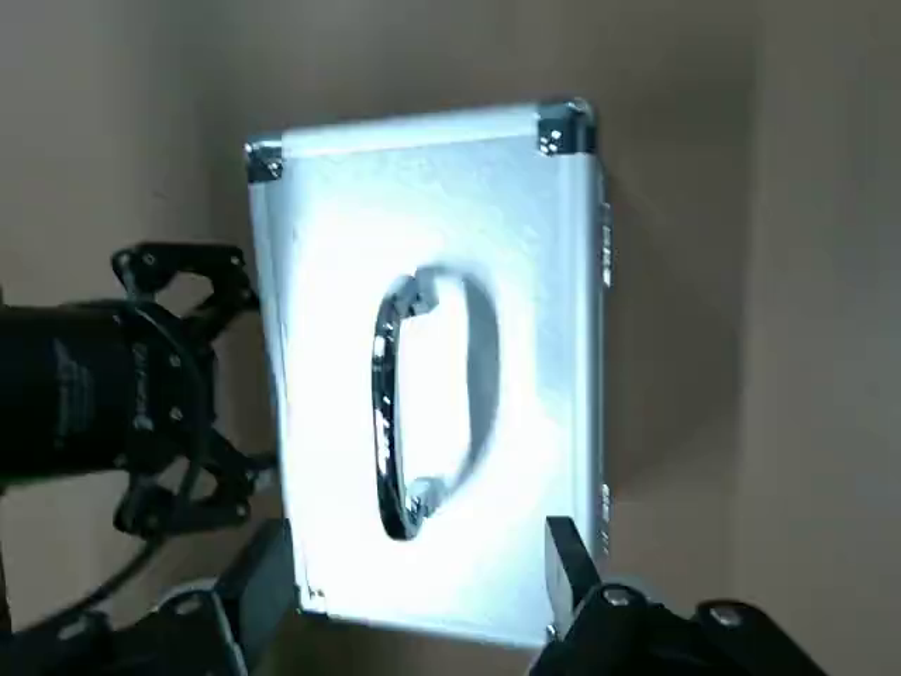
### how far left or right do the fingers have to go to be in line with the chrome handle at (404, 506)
10 millimetres left.

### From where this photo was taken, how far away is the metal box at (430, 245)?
229 millimetres.

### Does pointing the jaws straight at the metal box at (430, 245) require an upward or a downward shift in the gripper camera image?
Up.

